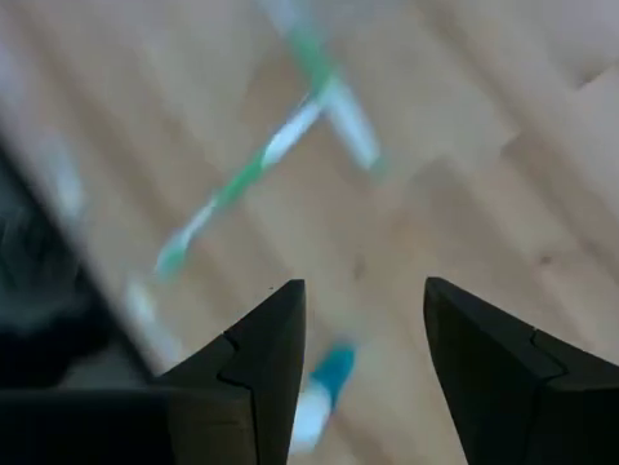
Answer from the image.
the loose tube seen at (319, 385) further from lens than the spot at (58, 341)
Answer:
no
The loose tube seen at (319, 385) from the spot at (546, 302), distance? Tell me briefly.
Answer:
Approximately 15.1 centimetres.
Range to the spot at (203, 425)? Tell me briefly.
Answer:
Close to 4.2 centimetres.
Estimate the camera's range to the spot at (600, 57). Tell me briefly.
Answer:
Around 23.8 centimetres.
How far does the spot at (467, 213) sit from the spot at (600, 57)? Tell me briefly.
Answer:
approx 12.0 centimetres
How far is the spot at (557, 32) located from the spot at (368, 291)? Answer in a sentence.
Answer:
I get 20.1 centimetres.
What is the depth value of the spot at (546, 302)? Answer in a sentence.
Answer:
It's roughly 25.6 centimetres from the lens.
